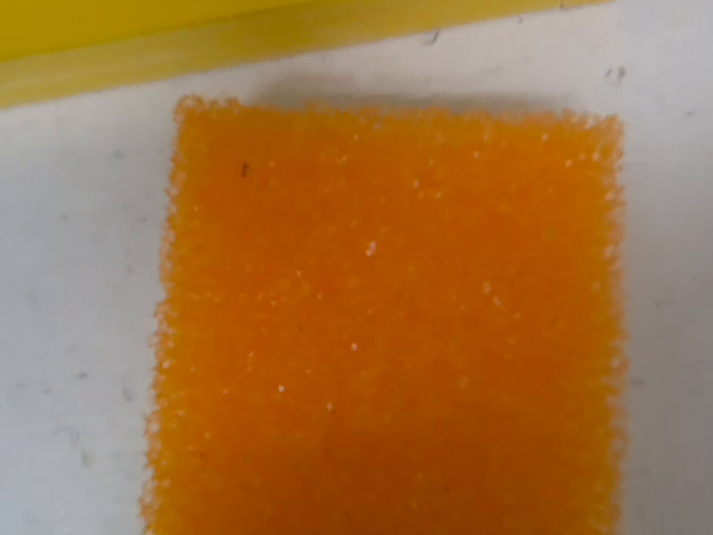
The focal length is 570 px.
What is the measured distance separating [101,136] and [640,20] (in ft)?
0.34

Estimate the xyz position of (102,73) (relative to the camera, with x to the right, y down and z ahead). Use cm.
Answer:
(-4.6, -3.2, 11.0)

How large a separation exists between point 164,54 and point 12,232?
41 millimetres

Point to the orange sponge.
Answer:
(387,394)

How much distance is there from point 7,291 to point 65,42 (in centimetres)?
4.2

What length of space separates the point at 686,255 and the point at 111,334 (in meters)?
0.10

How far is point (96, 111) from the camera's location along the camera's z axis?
0.373 feet

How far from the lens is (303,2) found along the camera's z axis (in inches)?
4.11

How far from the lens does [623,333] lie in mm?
101

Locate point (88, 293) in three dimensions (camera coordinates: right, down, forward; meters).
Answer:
(-0.049, 0.005, 0.106)

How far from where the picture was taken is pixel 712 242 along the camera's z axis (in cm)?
10.4

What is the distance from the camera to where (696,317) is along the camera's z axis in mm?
101

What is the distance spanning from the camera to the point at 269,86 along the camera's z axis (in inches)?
4.47

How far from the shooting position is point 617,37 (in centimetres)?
11.3

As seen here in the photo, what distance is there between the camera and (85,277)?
0.351 ft
